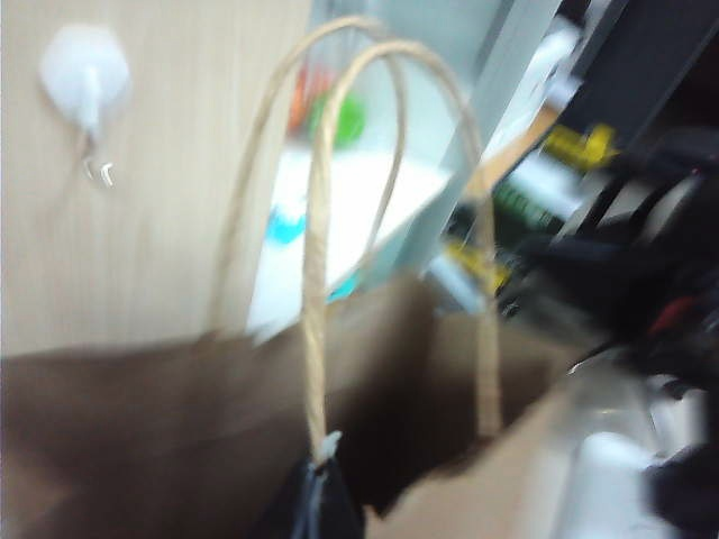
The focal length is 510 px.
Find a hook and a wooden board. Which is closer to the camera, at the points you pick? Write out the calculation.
Hook: at (88, 83), depth ≈ 17.7 cm
Wooden board: at (169, 224), depth ≈ 25.3 cm
Compare the depths: 17.7 < 25.3
Answer: hook
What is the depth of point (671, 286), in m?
0.289
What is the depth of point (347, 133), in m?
0.725
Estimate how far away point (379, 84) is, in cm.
72.9
